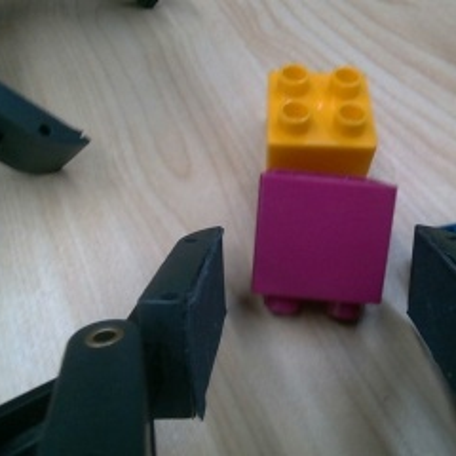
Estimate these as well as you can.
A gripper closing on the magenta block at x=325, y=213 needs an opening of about 2.8 centimeters.
